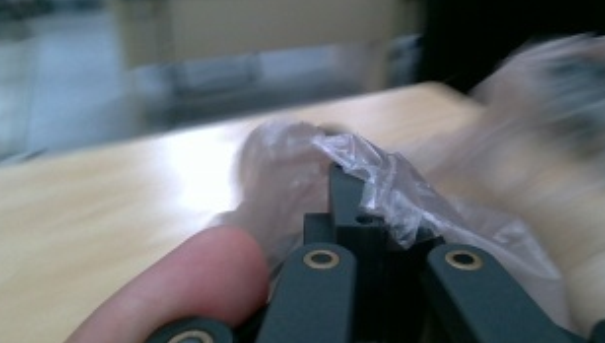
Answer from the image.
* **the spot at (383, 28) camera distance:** 1.96 metres
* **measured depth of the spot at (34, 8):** 3.25 metres
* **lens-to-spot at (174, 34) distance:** 1.59 metres
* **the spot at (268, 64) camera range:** 2.55 metres
